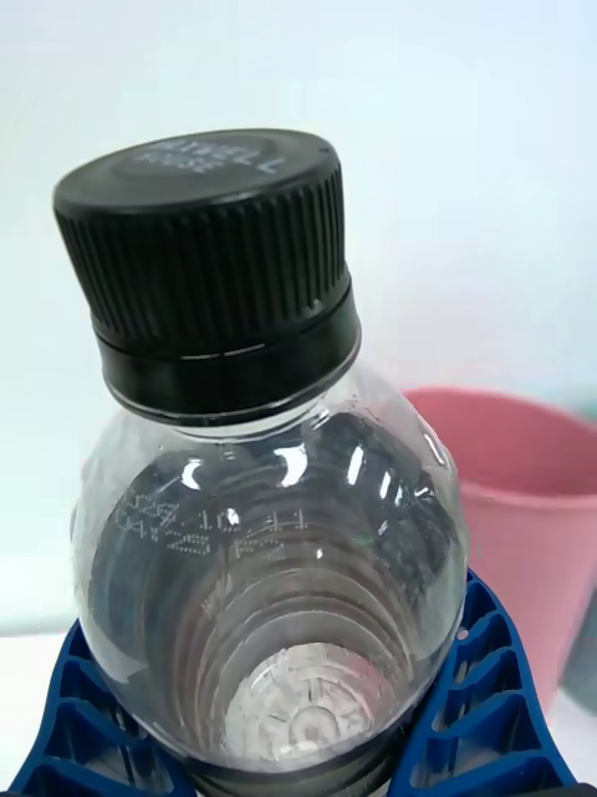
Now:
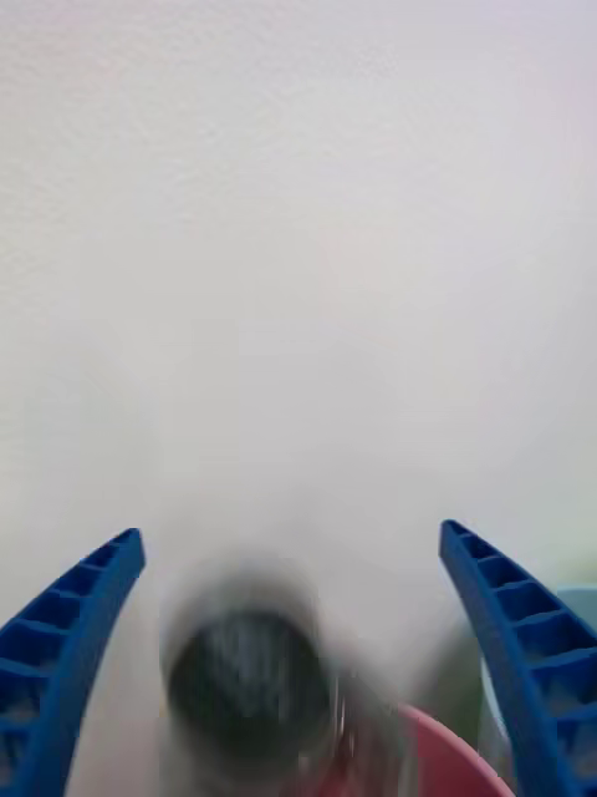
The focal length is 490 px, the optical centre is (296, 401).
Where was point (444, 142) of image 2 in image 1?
out of view
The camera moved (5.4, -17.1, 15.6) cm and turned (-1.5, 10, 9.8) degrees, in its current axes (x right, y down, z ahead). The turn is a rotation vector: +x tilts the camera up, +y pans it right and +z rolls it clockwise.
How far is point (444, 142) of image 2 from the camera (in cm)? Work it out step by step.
Match in image 1: out of view, so can't triangulate
Estimated depth: about 23.5 cm
